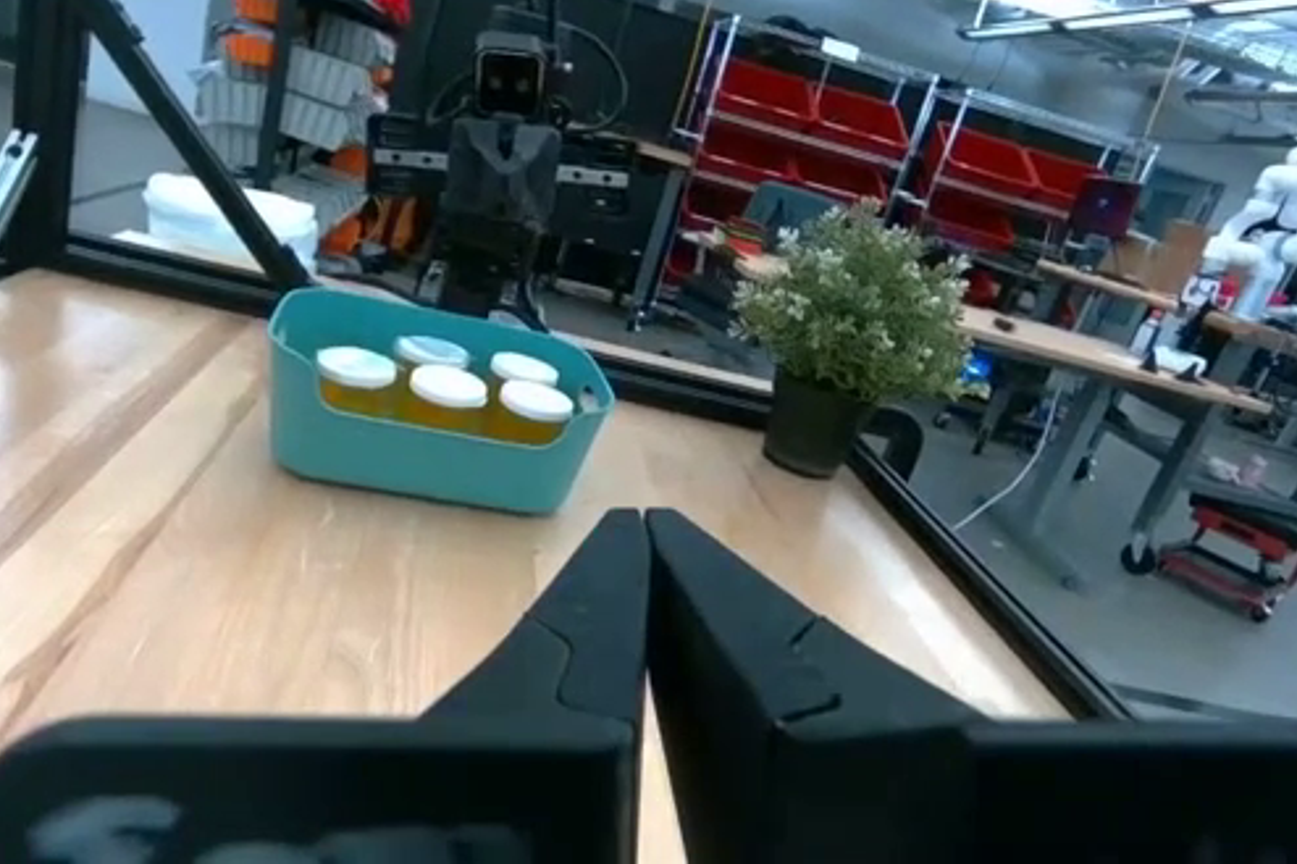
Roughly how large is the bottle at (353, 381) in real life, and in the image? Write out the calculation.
True span ≈ 3.9 cm
Edge pixels: (322, 379), (393, 384)
Apparent span = sqrt((393 - 322)^2 + (384 - 379)^2) = 71 px
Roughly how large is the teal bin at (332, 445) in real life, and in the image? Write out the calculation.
True span ≈ 18.1 cm
Edge pixels: (272, 373), (591, 439)
Apparent span = sqrt((591 - 272)^2 + (439 - 373)^2) = 326 px
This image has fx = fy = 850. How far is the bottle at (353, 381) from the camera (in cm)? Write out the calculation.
Distance from the camera = focal length * true span / apparent span = 850 * 3.9 / 71 = 46.7 cm
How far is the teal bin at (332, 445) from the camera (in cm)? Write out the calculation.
Distance from the camera = focal length * true span / apparent span = 850 * 18.1 / 326 = 47.2 cm
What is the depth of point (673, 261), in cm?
431.4
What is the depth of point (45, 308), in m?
0.62
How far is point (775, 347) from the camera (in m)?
0.67
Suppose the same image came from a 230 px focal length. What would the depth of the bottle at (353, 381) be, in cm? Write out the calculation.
Distance from the camera = focal length * true span / apparent span = 230 * 3.9 / 71 = 12.6 cm
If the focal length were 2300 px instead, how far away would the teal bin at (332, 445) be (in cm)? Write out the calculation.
Distance from the camera = focal length * true span / apparent span = 2300 * 18.1 / 326 = 127.7 cm
